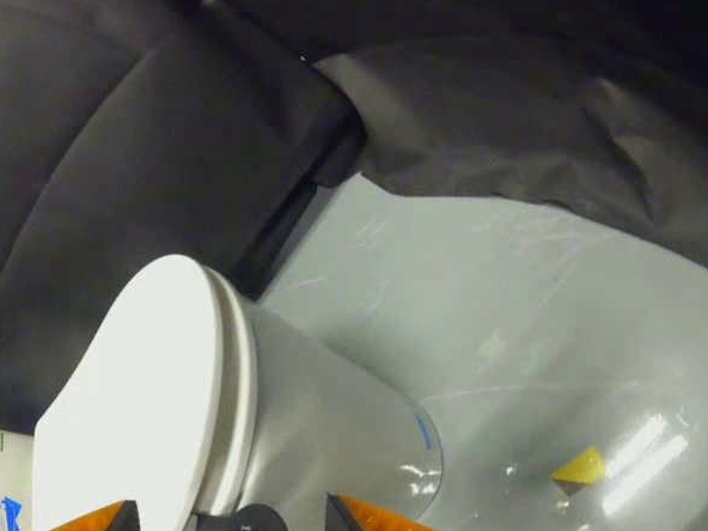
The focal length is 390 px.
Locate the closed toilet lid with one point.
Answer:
(140, 401)

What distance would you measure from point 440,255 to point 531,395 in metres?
0.33

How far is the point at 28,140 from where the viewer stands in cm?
50.0

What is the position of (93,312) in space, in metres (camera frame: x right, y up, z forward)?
(-0.602, -0.110, 0.748)

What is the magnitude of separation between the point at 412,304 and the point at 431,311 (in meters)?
0.04

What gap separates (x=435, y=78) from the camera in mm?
621

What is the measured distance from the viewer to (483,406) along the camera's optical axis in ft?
1.64

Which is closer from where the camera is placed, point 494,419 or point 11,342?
point 494,419

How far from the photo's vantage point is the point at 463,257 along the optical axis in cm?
67.9

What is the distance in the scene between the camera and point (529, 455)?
417 millimetres

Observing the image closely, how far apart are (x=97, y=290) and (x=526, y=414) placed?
888mm

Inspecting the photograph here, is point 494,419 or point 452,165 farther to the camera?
point 452,165

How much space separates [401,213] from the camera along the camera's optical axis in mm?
817

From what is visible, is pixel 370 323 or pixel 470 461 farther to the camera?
pixel 370 323

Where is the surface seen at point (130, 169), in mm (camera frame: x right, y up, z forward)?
(-427, 247, 669)

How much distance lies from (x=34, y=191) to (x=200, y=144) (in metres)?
0.36

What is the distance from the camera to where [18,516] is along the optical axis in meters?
0.26

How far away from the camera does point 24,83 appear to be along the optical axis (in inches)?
17.29
